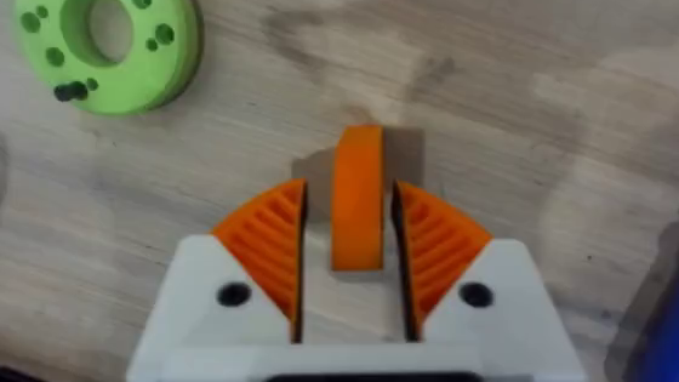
(1) Which one's nearer, the small black screw at (69, 90) or pixel (364, 290)?
Solution: the small black screw at (69, 90)
